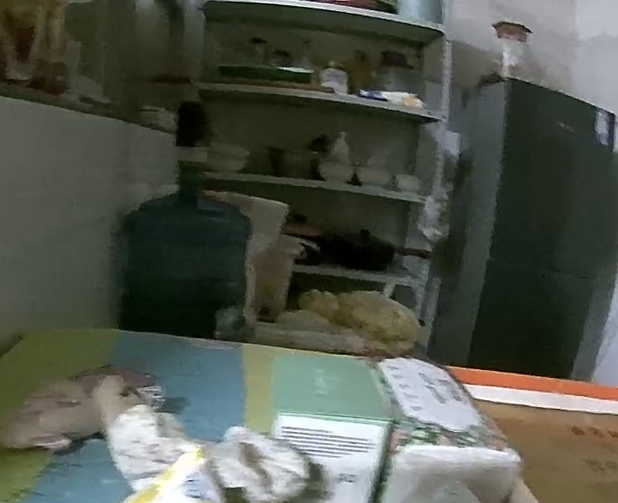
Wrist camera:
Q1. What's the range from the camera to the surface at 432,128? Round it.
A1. 86in.

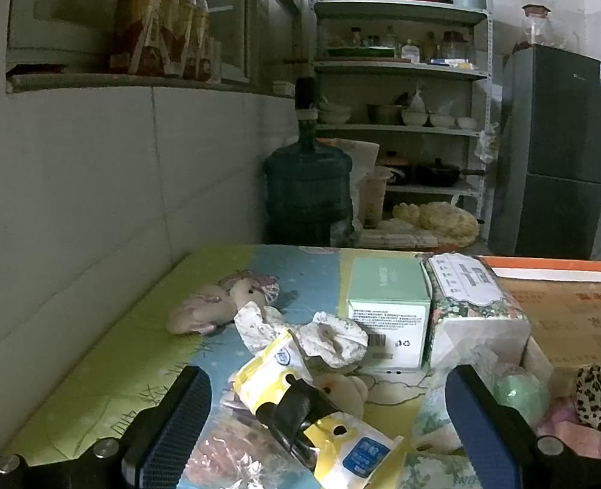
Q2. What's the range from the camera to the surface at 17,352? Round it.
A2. 9in.

